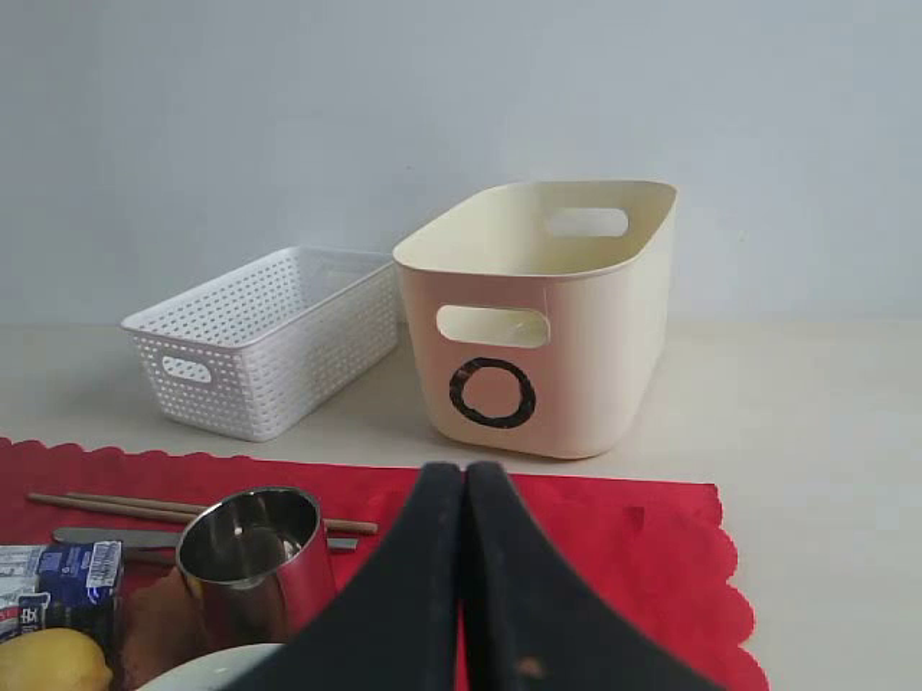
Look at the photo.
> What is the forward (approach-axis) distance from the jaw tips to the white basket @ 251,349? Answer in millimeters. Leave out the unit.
370
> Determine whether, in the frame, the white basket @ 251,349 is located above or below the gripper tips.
above
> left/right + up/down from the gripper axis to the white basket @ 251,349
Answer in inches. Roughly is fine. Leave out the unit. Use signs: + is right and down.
[-6, 5]
